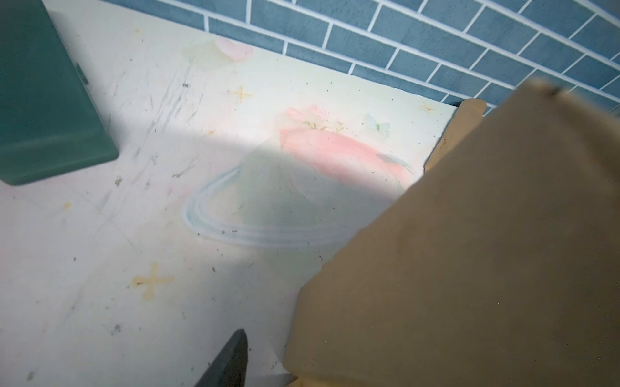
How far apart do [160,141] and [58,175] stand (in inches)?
2.94

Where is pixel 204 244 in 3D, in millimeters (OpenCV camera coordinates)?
(-76, 24, 171)

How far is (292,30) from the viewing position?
352mm

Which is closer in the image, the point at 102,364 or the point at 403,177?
the point at 102,364

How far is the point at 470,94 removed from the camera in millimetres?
458

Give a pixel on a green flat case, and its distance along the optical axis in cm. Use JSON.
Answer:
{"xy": [43, 94], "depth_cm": 16.4}

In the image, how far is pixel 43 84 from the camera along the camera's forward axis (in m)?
0.168

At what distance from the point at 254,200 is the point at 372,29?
34.9 centimetres

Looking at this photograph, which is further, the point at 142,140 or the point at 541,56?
the point at 541,56

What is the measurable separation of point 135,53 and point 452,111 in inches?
20.27

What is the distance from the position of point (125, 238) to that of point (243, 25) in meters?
0.350

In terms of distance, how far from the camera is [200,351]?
0.453 ft

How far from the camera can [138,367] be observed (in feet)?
0.416

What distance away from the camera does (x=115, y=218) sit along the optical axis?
162 millimetres

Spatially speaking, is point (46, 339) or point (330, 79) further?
point (330, 79)

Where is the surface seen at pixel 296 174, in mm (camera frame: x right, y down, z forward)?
(-5, -37, 232)

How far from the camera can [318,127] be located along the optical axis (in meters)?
0.281

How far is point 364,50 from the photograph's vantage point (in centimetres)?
38.0
